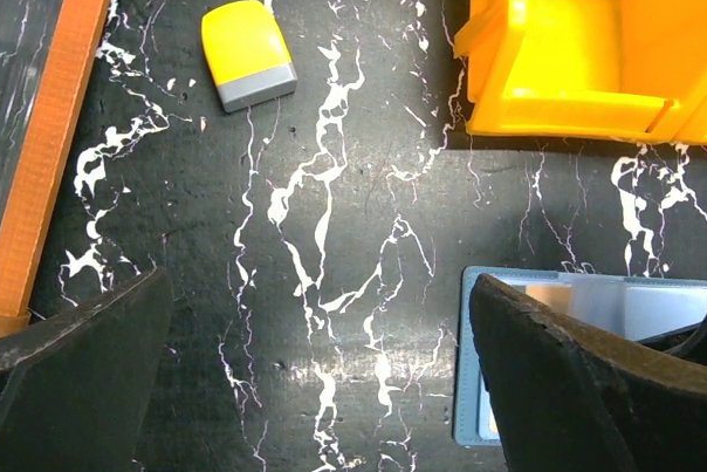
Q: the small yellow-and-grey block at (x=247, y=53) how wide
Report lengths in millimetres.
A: Close to 43 millimetres.
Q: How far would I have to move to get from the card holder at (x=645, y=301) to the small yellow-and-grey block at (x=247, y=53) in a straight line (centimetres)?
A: My estimate is 27.7 centimetres.
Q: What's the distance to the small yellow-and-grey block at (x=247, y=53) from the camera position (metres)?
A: That's 0.269 metres.
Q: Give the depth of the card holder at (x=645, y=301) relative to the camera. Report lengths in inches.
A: About 12.0 inches.
